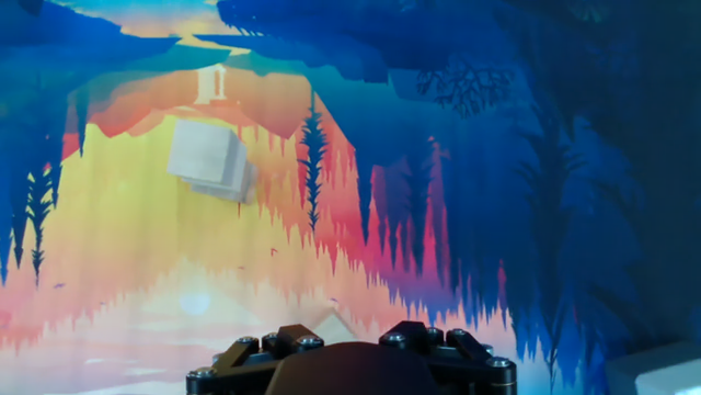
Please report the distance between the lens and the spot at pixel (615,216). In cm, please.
roughly 40.9 centimetres
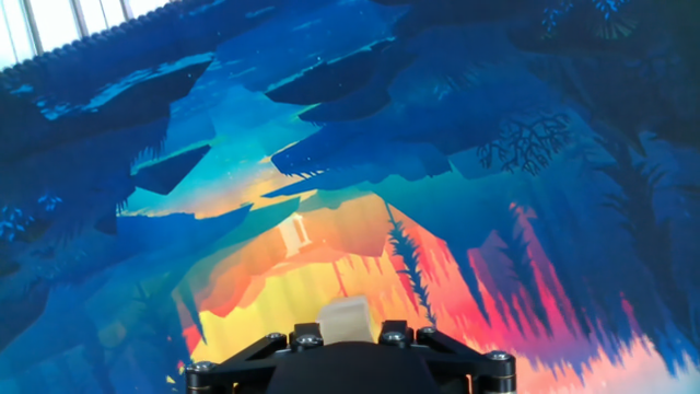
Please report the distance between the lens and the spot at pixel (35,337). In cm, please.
roughly 40.2 centimetres
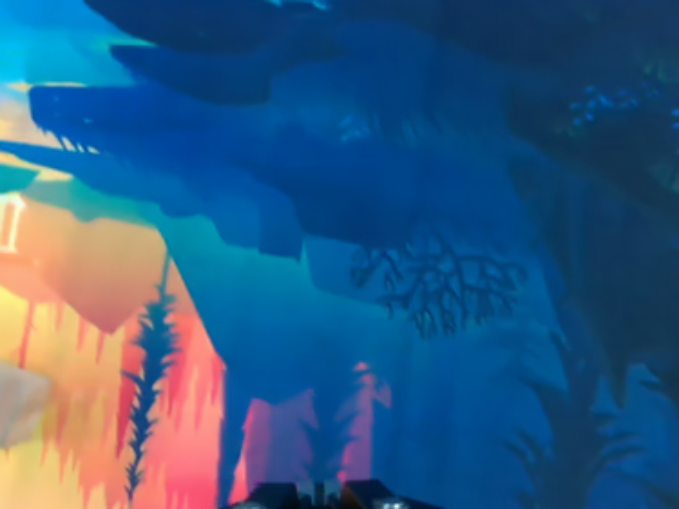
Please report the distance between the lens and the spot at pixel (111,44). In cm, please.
roughly 38.8 centimetres
